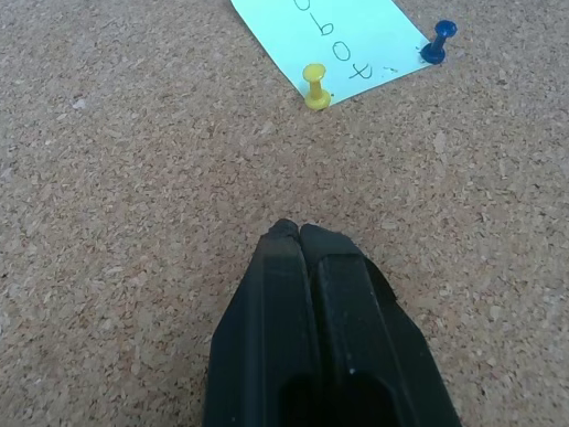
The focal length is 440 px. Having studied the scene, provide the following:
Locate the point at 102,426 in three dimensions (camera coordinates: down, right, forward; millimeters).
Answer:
(43, -36, 85)

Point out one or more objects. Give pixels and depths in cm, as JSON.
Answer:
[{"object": "yellow pushpin", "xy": [315, 86], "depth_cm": 12.6}, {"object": "blue pushpin", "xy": [439, 42], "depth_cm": 14.0}]

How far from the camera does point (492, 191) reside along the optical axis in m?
0.117

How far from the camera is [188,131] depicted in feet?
0.419

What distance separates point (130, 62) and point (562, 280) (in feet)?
0.464

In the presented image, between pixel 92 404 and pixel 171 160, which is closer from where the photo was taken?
pixel 92 404

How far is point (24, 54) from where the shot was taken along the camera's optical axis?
0.487 ft

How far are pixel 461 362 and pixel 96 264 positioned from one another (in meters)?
0.086

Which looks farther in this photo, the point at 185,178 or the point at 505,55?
the point at 505,55

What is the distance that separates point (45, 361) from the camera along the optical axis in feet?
0.301

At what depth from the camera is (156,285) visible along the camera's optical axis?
0.102m

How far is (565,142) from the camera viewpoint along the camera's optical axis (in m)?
0.126

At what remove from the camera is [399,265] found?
0.105 m

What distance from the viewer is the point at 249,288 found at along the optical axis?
71mm

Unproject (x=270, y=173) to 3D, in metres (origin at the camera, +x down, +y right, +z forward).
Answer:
(-0.011, -0.004, 0.120)

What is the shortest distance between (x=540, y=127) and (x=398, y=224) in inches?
2.23

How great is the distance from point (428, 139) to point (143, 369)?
96 mm

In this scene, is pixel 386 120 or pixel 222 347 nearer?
pixel 222 347
